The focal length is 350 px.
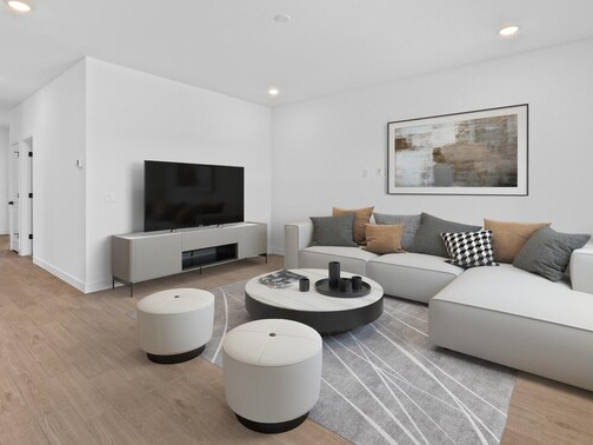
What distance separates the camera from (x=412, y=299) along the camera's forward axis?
11.7ft

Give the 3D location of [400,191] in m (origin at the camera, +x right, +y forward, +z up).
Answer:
(1.36, 4.68, 0.41)

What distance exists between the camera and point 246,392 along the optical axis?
1.63 metres

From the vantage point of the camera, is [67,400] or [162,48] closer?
[67,400]

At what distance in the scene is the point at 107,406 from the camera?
184 cm

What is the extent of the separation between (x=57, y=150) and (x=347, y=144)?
386cm

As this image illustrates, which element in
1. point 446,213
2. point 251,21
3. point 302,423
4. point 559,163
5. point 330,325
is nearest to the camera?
point 302,423

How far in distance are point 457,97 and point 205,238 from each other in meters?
3.48

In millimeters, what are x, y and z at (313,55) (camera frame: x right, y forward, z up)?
(178, 3800, 1785)

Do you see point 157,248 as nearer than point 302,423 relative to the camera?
No

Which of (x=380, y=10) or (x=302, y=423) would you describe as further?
(x=380, y=10)

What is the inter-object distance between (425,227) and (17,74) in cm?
526

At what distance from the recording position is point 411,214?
454cm

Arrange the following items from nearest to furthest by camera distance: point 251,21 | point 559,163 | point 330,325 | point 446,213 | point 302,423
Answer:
point 302,423
point 330,325
point 251,21
point 559,163
point 446,213

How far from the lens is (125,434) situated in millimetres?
1634

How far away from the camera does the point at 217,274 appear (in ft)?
15.3

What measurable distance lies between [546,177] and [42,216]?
6.20 meters

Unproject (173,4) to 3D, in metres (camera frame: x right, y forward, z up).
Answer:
(-0.96, 2.71, 1.69)

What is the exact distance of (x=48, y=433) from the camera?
163cm

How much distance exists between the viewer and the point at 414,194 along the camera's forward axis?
4574 mm

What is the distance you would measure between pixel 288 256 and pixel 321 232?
0.54 metres

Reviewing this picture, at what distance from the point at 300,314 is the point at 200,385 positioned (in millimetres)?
799

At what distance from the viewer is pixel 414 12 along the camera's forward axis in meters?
2.89
